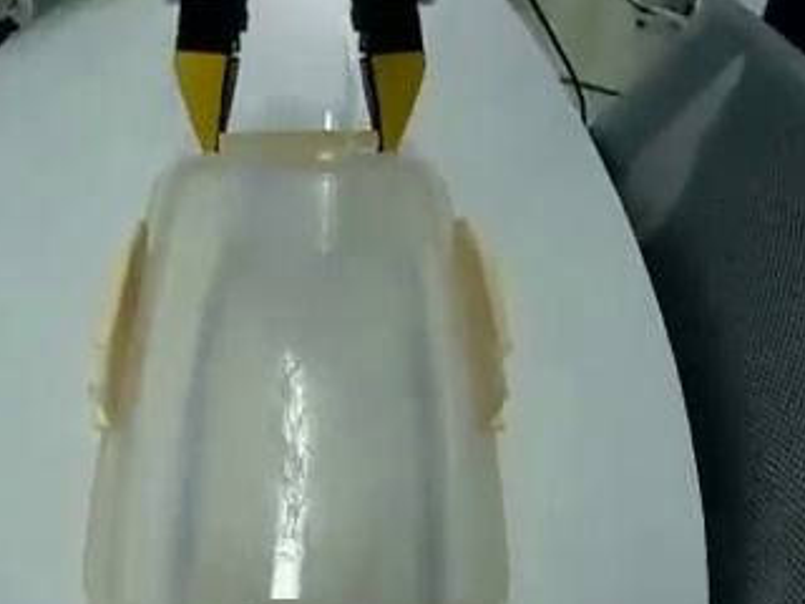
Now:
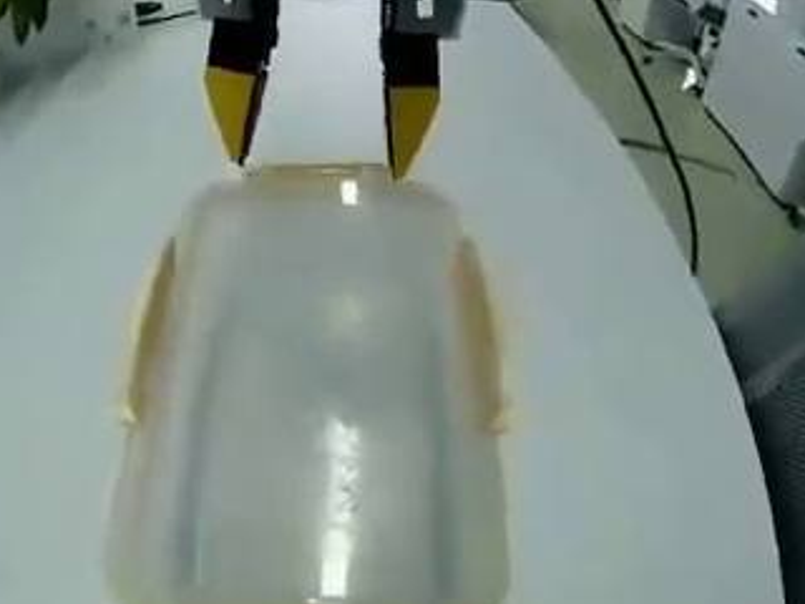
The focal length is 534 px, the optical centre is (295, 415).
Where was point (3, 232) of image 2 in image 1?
[49, 89]
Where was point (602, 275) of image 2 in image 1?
[488, 101]
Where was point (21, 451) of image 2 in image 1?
[62, 194]
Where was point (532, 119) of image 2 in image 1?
[456, 18]
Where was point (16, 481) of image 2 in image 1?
[56, 209]
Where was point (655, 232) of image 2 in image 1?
[543, 84]
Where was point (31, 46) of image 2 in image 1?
out of view
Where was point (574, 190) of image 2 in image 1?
[478, 57]
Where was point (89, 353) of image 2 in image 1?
[115, 140]
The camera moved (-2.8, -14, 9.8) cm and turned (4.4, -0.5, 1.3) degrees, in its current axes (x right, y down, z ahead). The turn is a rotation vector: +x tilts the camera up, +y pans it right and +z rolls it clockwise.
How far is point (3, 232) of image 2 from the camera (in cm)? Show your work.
Same point in image 1: (49, 89)
Lens distortion: too large to triangulate
Depth by eye ≈ 31.6 cm
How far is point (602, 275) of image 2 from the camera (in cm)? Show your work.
Same point in image 1: (488, 101)
Lens distortion: too large to triangulate
Depth by eye ≈ 26.1 cm
